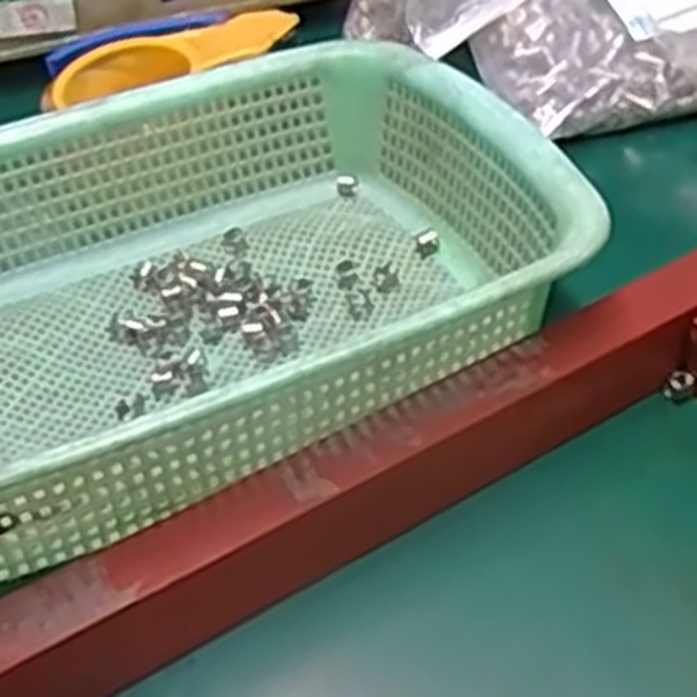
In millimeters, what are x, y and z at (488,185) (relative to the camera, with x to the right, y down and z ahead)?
(62, -72, 480)

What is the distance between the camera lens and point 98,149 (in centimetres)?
51.4

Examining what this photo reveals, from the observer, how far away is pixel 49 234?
0.52 meters

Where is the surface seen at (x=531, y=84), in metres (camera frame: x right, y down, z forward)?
(0.104, -0.151, 0.613)

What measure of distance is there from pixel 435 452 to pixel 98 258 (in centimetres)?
22.0

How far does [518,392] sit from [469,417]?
2.2 cm

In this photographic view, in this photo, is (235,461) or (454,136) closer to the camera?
(235,461)

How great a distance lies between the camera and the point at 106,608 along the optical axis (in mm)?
352

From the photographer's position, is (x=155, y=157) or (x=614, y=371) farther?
(x=155, y=157)

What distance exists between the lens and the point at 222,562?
0.36 meters

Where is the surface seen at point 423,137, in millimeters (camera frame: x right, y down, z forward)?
(36, -102, 525)

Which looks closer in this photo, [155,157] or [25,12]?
[155,157]

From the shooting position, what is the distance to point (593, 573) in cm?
38.5

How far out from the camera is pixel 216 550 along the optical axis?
14.38 inches

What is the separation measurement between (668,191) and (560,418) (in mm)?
230

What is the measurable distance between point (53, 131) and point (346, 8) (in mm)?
280

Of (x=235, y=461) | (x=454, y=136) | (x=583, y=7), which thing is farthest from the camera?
(x=583, y=7)

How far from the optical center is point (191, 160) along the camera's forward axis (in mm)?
534

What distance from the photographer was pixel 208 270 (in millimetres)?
522

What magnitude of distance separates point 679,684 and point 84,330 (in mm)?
291

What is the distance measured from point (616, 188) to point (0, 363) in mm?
336

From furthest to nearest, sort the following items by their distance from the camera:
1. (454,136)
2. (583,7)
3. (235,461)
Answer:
(583,7)
(454,136)
(235,461)

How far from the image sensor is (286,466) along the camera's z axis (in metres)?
0.39
